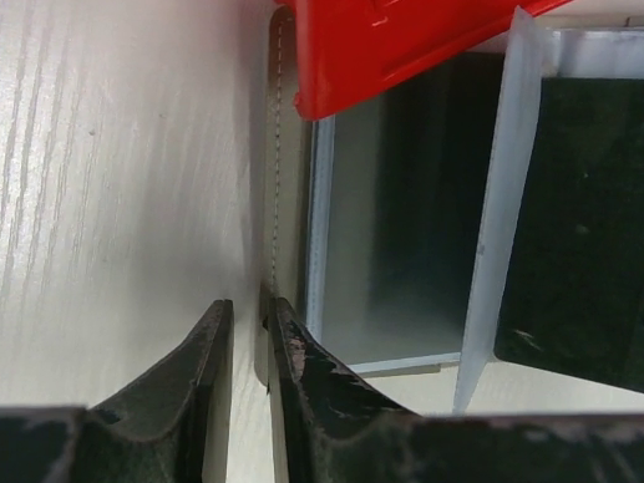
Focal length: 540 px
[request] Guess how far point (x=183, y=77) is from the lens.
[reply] Roughly 0.130 meters.
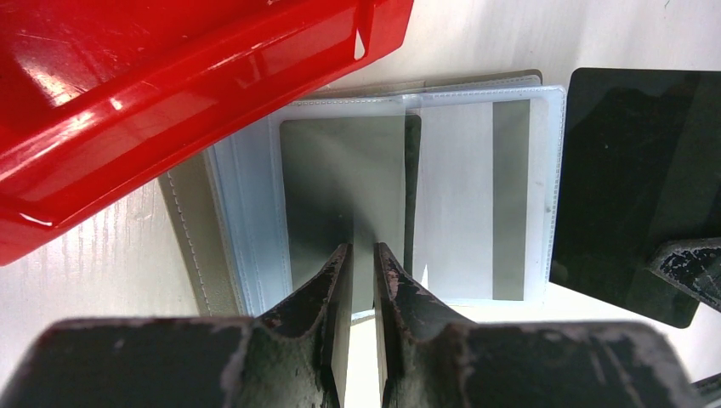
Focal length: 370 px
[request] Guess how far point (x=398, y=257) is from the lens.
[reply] Roughly 0.157 meters.
